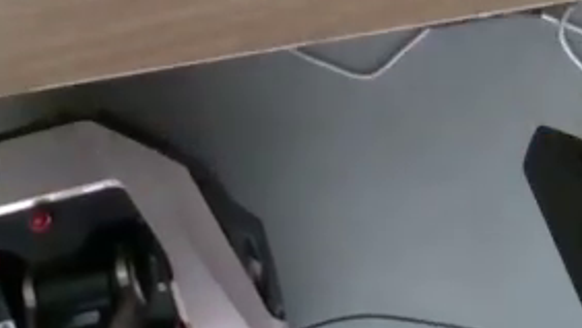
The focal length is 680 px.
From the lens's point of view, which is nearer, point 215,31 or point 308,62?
point 215,31

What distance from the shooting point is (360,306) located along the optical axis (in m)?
1.11

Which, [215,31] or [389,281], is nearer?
[215,31]

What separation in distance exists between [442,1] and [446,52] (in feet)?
2.25

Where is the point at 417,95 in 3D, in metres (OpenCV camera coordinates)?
(0.186, -0.101, 1.049)

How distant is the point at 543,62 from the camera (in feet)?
3.44

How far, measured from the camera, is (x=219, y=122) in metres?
1.04

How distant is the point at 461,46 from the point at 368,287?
15.66 inches

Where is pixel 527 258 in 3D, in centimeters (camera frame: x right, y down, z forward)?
(36.6, 15.0, 111.0)

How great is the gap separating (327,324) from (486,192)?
0.32 meters

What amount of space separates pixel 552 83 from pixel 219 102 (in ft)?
1.61

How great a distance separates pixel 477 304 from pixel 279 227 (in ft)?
1.12

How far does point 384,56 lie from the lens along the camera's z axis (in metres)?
1.04

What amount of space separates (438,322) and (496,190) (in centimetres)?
23.2

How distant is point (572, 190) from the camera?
11.2cm

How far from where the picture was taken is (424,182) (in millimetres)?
1075

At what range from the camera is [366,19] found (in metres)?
0.37

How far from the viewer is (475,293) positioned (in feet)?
3.67

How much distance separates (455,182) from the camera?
3.534 feet

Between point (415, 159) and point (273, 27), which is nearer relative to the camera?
point (273, 27)

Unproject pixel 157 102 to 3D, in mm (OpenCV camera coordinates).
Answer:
(-207, -96, 1033)
